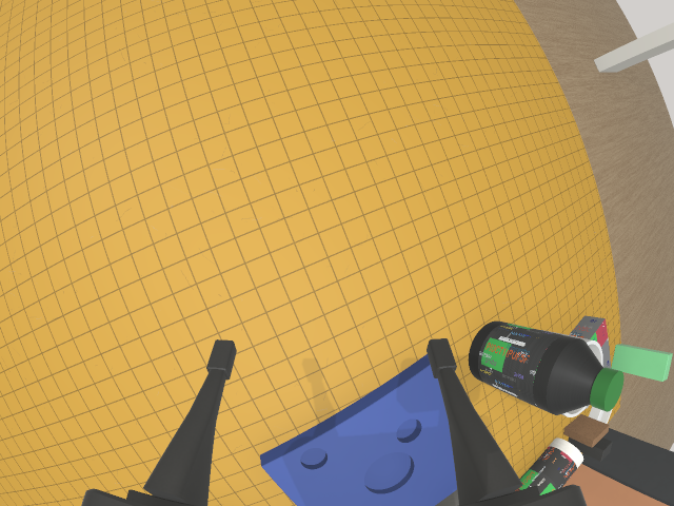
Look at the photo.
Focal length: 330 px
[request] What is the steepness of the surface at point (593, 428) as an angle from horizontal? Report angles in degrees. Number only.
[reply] 90
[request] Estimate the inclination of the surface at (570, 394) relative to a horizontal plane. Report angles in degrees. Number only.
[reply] 57
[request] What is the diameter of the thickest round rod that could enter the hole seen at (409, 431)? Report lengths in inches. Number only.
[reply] 1
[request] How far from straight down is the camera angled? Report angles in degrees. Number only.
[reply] 16
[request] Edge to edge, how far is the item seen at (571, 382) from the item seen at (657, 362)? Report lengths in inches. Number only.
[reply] 10
